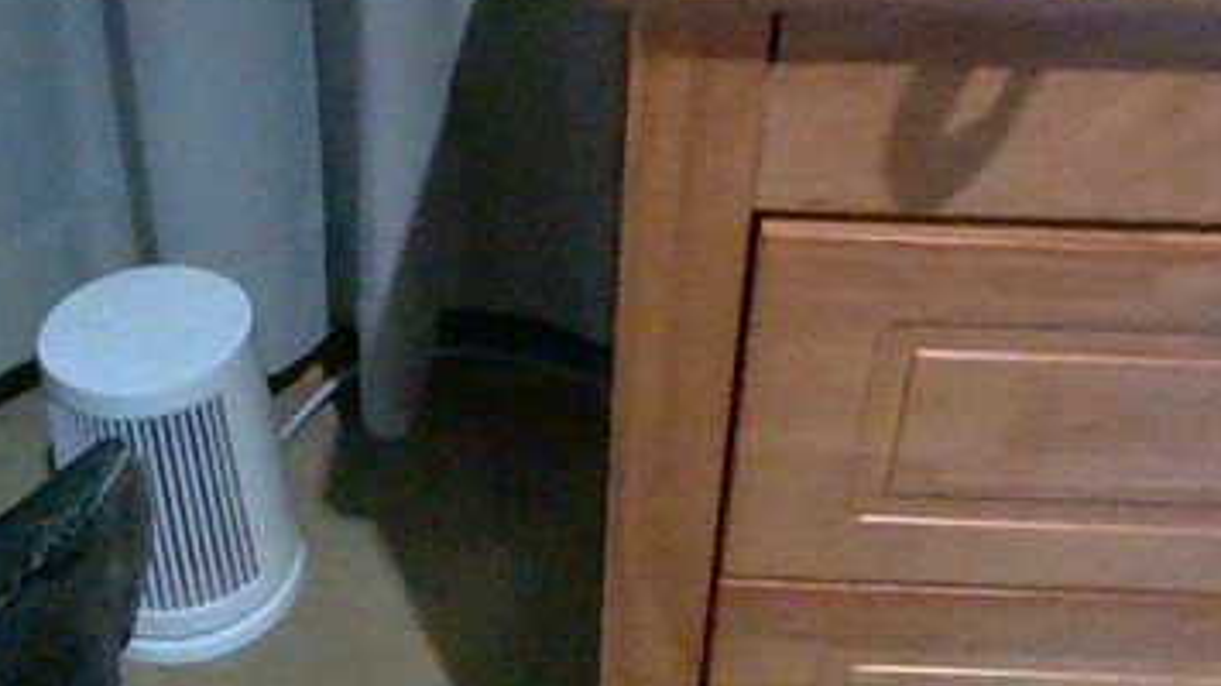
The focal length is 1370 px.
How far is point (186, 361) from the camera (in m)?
0.711
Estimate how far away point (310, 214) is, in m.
0.846
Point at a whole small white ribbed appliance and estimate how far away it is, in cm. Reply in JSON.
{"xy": [176, 464], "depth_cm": 71.7}
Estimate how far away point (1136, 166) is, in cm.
37.0
